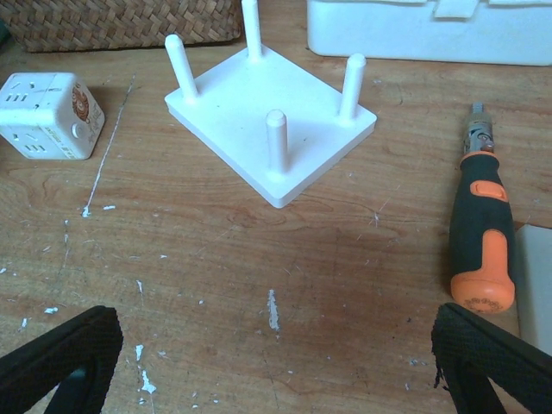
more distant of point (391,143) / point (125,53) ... point (125,53)
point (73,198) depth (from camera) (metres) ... 0.279
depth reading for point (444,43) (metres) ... 0.319
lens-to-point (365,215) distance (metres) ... 0.258
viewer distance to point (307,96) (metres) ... 0.306
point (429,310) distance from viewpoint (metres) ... 0.220
